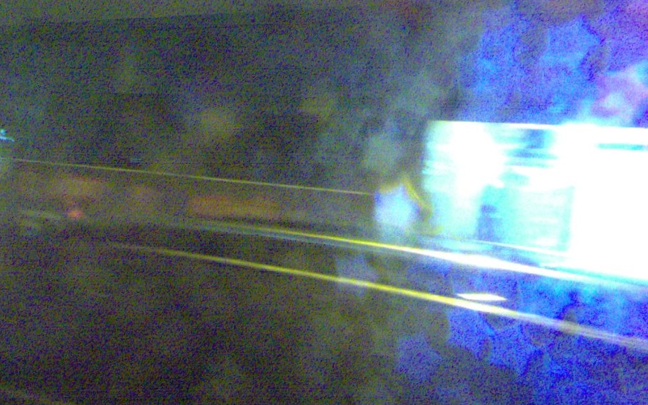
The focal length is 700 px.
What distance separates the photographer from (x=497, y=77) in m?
6.67

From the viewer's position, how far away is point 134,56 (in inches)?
331

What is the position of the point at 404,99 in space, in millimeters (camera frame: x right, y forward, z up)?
(744, 6898, 944)

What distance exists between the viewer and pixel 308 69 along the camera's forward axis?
745 cm

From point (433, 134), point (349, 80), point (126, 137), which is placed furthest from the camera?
point (126, 137)

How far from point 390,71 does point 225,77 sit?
1.96 metres

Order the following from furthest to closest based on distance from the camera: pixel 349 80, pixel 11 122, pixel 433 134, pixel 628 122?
1. pixel 11 122
2. pixel 349 80
3. pixel 433 134
4. pixel 628 122

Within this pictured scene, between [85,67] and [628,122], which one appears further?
[85,67]

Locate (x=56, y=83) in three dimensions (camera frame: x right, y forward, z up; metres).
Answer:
(-3.57, 8.91, 1.53)

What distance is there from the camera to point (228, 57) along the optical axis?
788 cm

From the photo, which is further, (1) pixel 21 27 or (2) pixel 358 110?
(1) pixel 21 27

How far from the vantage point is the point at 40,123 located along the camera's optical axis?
446 inches

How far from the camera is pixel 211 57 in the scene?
7.96 metres

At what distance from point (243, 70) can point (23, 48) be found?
11.8ft

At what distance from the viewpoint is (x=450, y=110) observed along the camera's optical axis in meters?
6.80

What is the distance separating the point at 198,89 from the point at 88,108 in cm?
531

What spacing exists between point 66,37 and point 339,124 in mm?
4157

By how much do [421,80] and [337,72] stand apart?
0.90 metres

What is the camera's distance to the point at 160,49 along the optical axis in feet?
27.2

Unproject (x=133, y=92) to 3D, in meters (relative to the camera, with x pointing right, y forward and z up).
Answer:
(-2.35, 8.38, 1.31)

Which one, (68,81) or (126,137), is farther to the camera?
(126,137)

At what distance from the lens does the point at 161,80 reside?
8.17 metres

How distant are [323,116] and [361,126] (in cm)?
41
